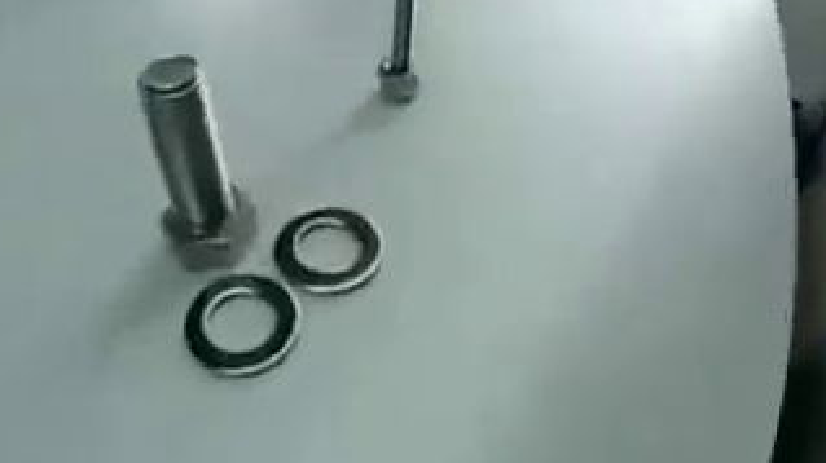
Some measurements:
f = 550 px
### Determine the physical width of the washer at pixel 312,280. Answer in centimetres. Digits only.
3

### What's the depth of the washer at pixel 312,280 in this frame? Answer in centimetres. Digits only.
17

